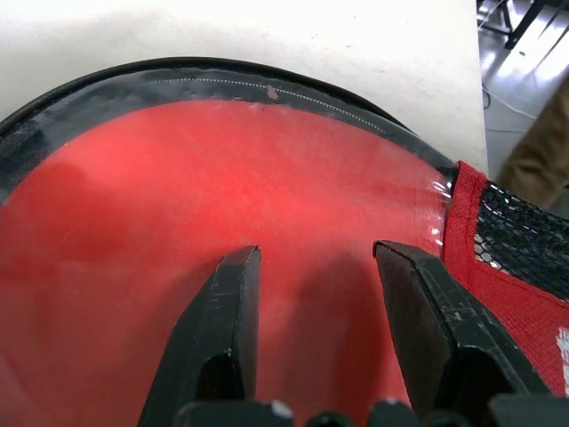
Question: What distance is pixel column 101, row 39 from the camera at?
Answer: About 17.2cm.

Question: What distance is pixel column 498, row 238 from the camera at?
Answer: About 13.9cm.

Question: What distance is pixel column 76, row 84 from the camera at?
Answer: About 12.9cm.

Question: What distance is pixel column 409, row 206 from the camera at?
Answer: About 13.8cm.

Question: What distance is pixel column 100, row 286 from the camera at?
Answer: About 10.2cm.

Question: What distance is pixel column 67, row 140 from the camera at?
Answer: About 11.7cm.

